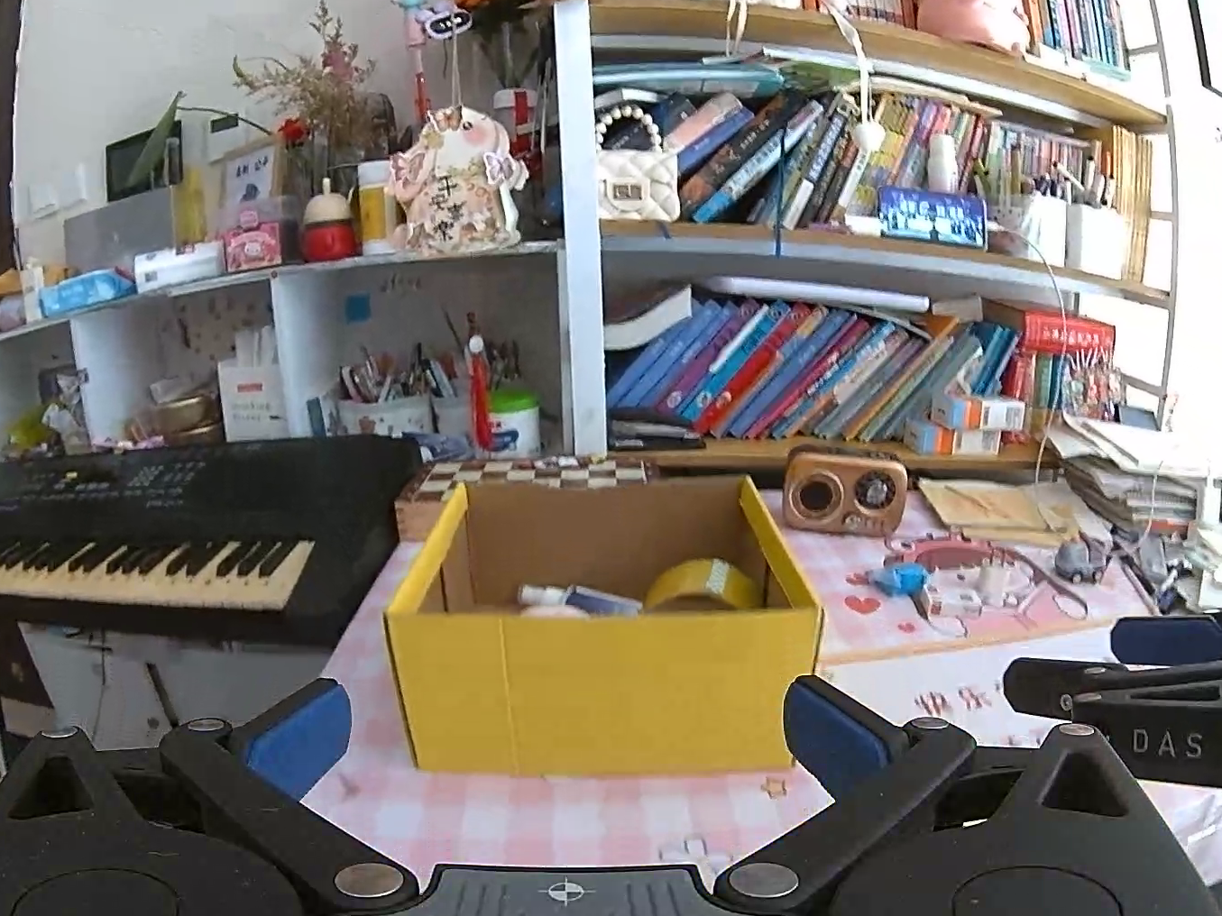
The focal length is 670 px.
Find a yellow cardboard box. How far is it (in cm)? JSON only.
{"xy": [604, 692], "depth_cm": 36.1}
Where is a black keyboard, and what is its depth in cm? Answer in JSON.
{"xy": [135, 530], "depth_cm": 68.2}
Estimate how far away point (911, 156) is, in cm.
72.9
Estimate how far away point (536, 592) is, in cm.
55.3
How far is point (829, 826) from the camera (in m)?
0.068
